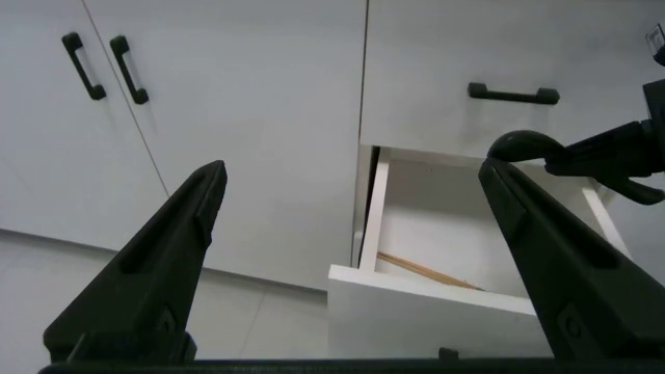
Depth difference? point [67, 210] vs. point [484, 224]. Report lengths in metres. Number only. 0.165
Of the drawer located at [416, 296] and point [382, 138], which has the smaller depth? drawer located at [416, 296]
Which one is farther, camera-wise: point [311, 108] or point [316, 37]? point [311, 108]
